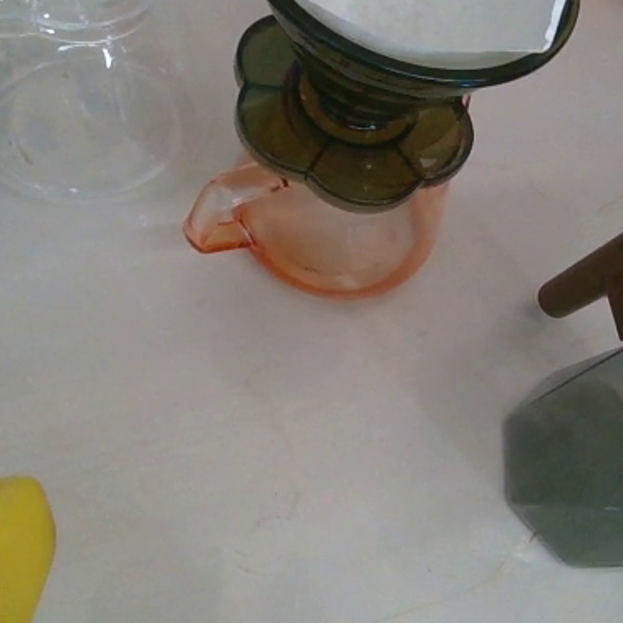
Which edge should a side-to-side scan start from, left or right, if the grey server near (597, 459) is meant to come ahead of the dark dripper near (357, 101)?
right
If the image is rotated 180 degrees, which side of the grey server near (597, 459) does the dark dripper near (357, 101) end up on: left or right?
right
Suppose the lens is sharp at the distance of the orange server near (338, 241). Is the dark dripper near (357, 101) blurry from being in front of the focus or behind the focus?
in front of the focus
If you read the image row by row starting at the top edge, which of the orange server near (338, 241) or the dark dripper near (357, 101) comes up first?
the dark dripper
Pulled directly away from the camera, would the orange server near (338, 241) lead the way ahead of the dark dripper near (357, 101)?
yes
